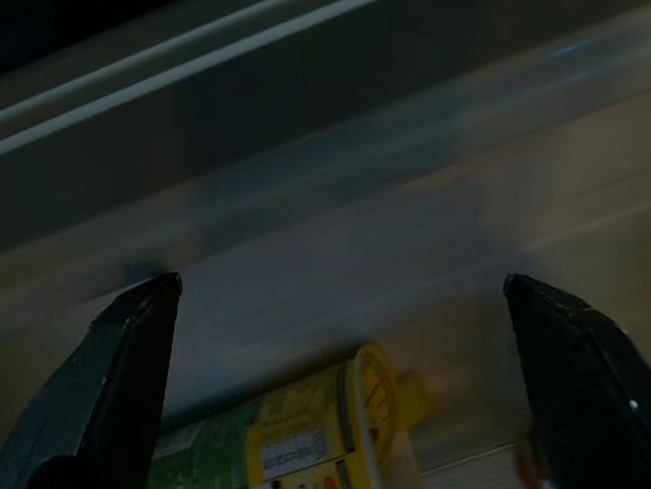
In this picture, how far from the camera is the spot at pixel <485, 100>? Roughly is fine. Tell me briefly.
The spot at pixel <485, 100> is at a depth of 9cm.
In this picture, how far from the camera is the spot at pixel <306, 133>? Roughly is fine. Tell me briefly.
The spot at pixel <306, 133> is at a depth of 9cm.
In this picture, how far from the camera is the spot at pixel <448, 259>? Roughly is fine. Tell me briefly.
The spot at pixel <448, 259> is at a depth of 14cm.
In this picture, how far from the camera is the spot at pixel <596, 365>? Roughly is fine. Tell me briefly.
The spot at pixel <596, 365> is at a depth of 8cm.
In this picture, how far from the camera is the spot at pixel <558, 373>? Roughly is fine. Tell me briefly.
The spot at pixel <558, 373> is at a depth of 9cm.
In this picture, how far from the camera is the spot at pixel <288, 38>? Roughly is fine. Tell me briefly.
The spot at pixel <288, 38> is at a depth of 8cm.
